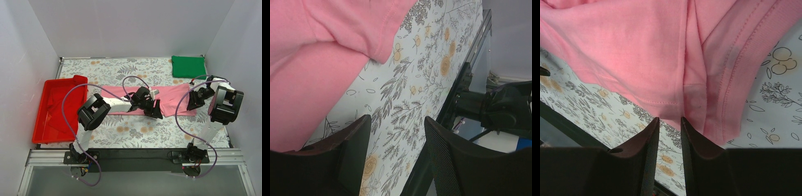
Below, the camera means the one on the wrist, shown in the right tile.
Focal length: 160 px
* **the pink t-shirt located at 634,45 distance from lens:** 4.7 inches
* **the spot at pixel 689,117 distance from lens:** 5.7 inches
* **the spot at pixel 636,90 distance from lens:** 5.6 inches
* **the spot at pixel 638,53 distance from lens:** 4.8 inches
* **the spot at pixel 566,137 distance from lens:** 20.0 inches
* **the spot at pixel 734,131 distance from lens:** 5.7 inches
